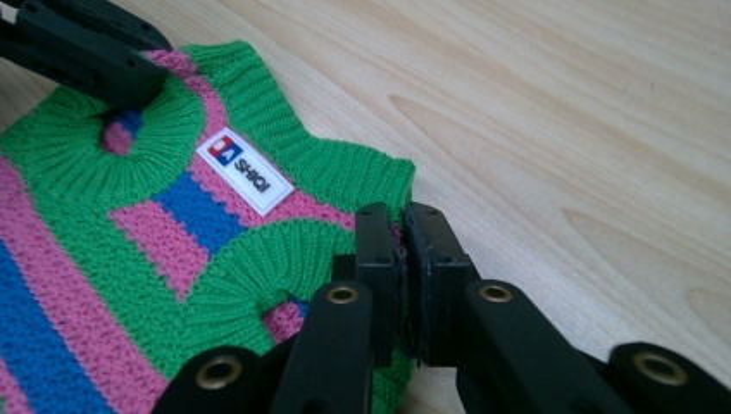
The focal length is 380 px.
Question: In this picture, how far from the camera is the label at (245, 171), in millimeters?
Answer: 112 millimeters

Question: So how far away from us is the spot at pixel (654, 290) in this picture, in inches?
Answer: 4.4 inches

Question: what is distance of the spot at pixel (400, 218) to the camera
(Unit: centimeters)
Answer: 9.9 centimeters

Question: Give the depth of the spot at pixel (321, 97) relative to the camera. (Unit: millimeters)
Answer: 153 millimeters

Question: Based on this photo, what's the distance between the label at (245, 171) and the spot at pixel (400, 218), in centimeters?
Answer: 4.9 centimeters

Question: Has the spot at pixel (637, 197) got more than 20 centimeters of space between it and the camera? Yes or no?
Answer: no

